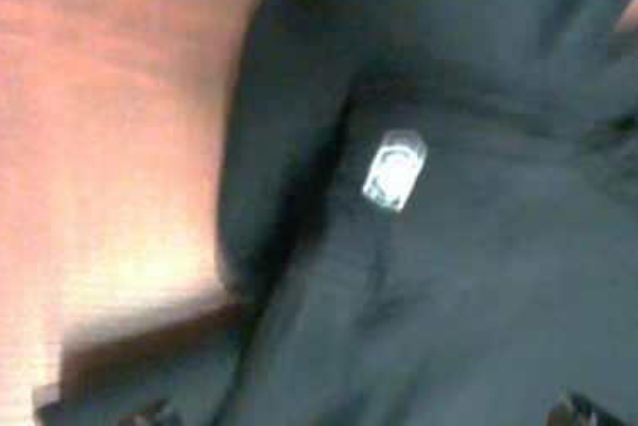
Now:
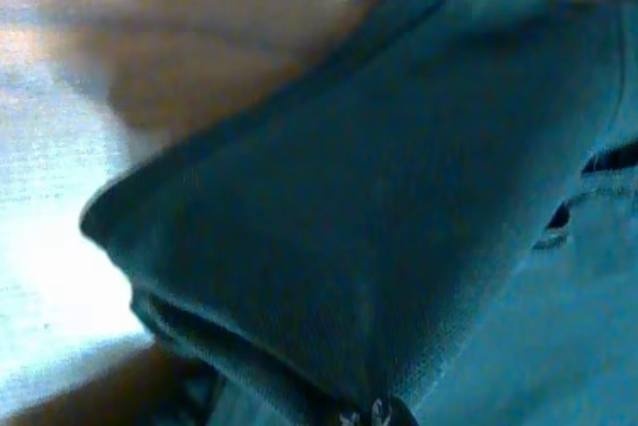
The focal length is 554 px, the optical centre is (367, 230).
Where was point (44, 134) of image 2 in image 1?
[175, 106]
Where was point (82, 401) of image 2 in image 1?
[142, 344]
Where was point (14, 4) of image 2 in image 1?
[180, 15]
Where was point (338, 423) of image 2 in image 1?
on the gripper
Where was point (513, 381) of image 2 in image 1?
out of view
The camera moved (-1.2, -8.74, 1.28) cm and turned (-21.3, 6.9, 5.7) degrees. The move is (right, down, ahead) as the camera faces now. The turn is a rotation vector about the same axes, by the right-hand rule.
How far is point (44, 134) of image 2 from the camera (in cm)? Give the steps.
In image 1: (175, 106)
Lens distortion: small
With the camera's turn undone = (175, 106) rotated by (21.3, -6.9, -5.7) degrees = (28, -128)
Parallax in y = -128 − 134 = -262 px
Pixels from centre = -128 − 230 = -358 px
Depth = (focal length × move down − pixels from centre × move ahead) / parallax = (554 × (-8.74) − (-358) × 1.28) / (-262) = (-4841.96 − (-458.24)) / (-262) = -4383.72 / (-262) = 16.7 cm
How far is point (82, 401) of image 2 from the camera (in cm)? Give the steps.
In image 1: (142, 344)
Lens distortion: small
With the camera's turn undone = (142, 344) rotated by (21.3, -6.9, -5.7) degrees = (66, 163)
Parallax in y = 163 − 401 = -238 px
Pixels from centre = 163 − 230 = -67 px
Depth = (focal length × move down − pixels from centre × move ahead) / parallax = (554 × (-8.74) − (-67) × 1.28) / (-238) = (-4841.96 − (-85.76)) / (-238) = -4756.2 / (-238) = 20.0 cm
